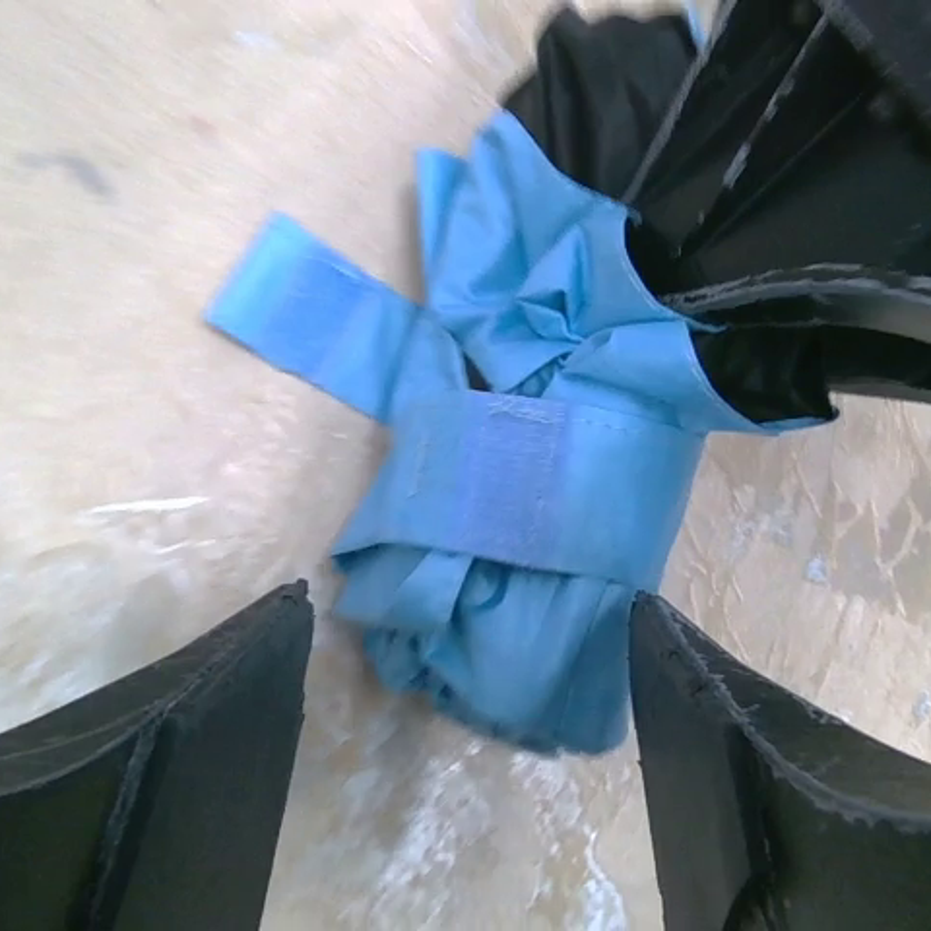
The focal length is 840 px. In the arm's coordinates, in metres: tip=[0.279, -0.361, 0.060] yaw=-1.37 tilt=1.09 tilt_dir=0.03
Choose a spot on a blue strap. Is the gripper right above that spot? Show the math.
Blue strap: pixel (505, 542)
Where the gripper would land: (468, 610)
Gap right in the image ~ 0.005 m
Gap up in the image ~ 0.012 m
Image right, in the arm's axes = (cos(yaw), sin(yaw)) = (cos(-1.37), sin(-1.37)) = (0.199, -0.980)
Image up, in the arm's axes = (-sin(yaw), cos(yaw)) = (0.980, 0.199)
Move = gap right * image right + gap up * image up = 0.005 * (0.199, -0.980) + 0.012 * (0.980, 0.199) = (0.013, -0.003) m
New position = tip + move = (0.279, -0.361) + (0.013, -0.003) = (0.292, -0.364) m
Length of the move = sqrt(0.013**2 + (-0.003)**2) = 0.013 m
Lined up (within 0.02 m)? 0.013 < 0.02, so yes
